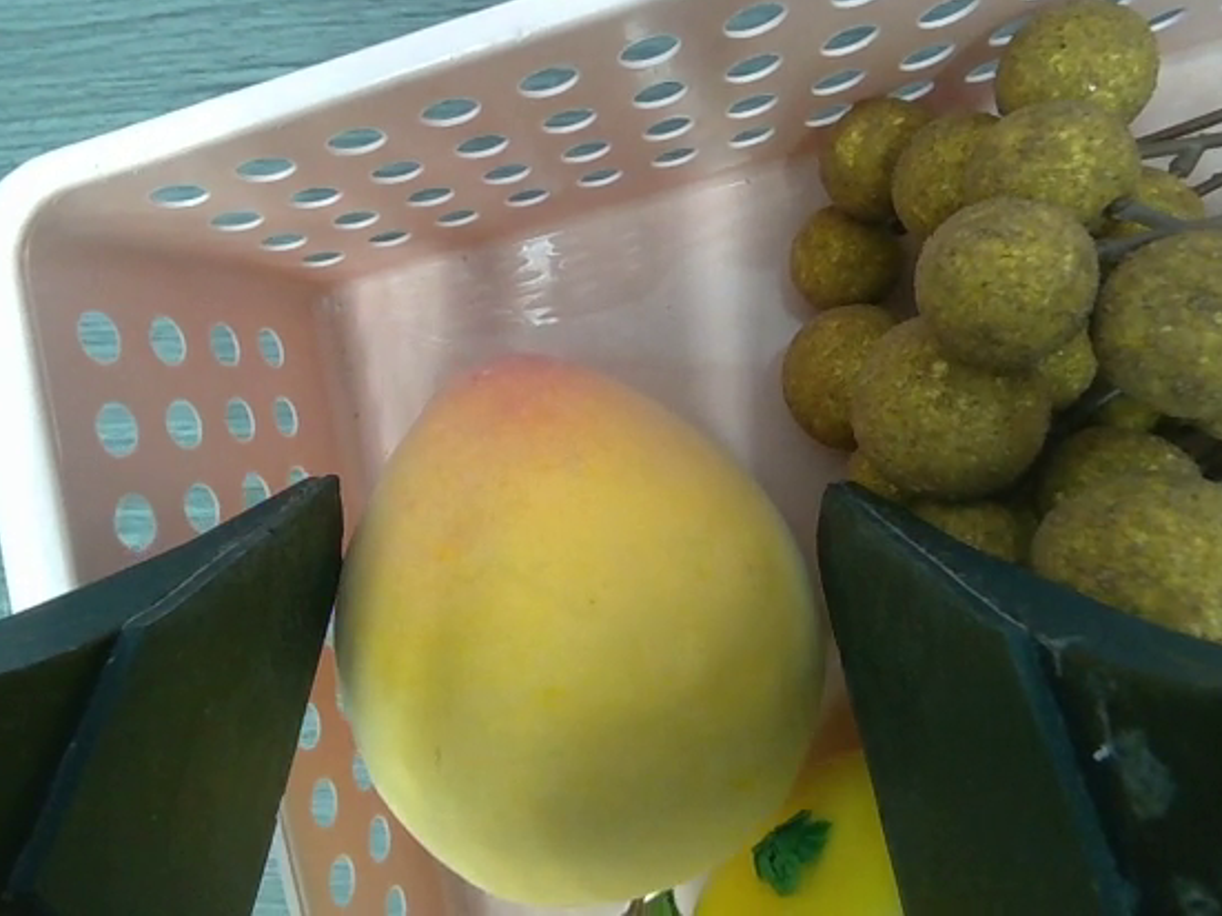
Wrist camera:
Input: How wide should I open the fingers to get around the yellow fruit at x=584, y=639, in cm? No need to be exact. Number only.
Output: 7
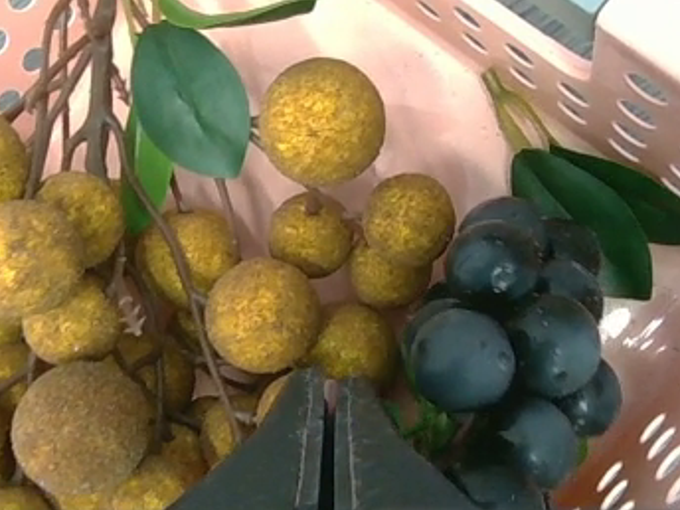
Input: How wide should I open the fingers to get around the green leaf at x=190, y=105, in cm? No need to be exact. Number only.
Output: 3
